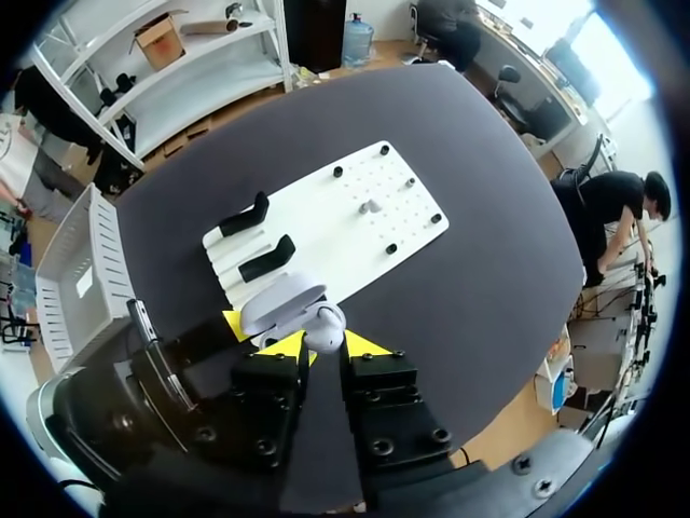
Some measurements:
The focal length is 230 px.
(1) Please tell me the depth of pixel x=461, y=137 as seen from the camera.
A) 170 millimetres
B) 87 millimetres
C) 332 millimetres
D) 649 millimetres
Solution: C
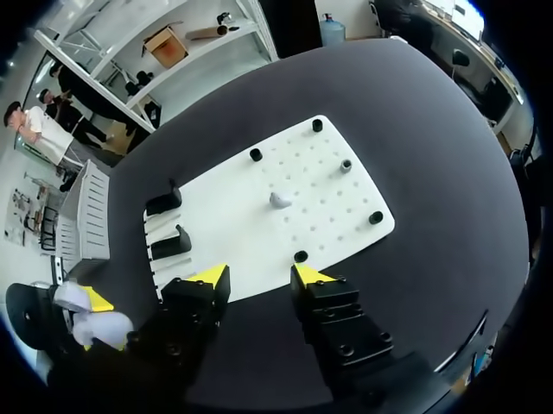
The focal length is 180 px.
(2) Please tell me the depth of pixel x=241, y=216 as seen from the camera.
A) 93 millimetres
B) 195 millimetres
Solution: B
